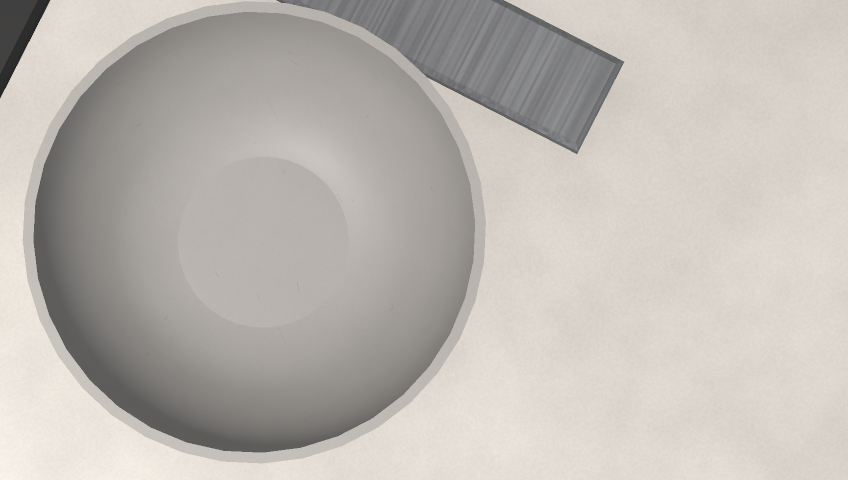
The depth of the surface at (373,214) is 95.6 centimetres.
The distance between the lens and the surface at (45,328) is 90.6 centimetres.
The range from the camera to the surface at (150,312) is 95.1 centimetres.
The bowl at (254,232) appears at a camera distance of 95.7 centimetres.
